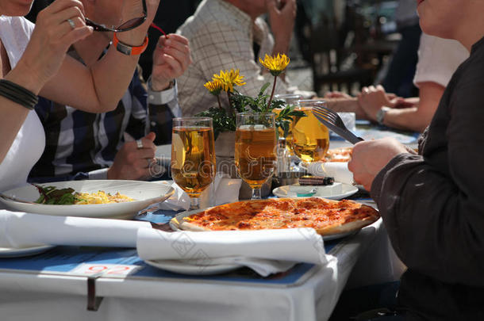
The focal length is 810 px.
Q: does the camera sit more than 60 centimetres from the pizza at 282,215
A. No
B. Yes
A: B
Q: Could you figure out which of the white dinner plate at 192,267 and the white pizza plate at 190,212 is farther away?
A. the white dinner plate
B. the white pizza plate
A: B
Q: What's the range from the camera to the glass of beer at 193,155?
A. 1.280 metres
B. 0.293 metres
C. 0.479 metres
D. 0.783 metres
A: A
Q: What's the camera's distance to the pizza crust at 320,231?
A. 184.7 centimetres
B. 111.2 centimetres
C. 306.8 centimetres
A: B
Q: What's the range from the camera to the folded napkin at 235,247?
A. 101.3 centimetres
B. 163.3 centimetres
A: A
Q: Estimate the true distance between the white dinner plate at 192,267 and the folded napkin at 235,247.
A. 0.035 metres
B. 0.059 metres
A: B
